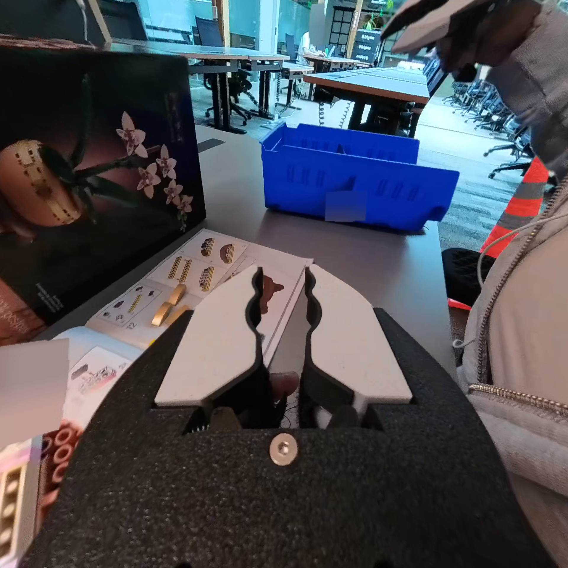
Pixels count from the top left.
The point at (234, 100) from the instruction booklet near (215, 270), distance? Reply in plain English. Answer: It comes to 432.6 cm.
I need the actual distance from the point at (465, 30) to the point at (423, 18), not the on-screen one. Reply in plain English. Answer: Somewhere around 5.1 cm.
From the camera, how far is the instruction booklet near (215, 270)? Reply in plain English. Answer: Roughly 30.0 cm.
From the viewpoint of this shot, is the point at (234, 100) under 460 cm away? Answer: Yes.
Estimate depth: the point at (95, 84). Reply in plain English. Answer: Approximately 18.8 cm.
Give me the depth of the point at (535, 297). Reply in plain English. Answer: About 18.6 cm.
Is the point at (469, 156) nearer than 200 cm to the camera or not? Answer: No.
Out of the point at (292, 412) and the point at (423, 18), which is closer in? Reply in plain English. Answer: It's the point at (292, 412).
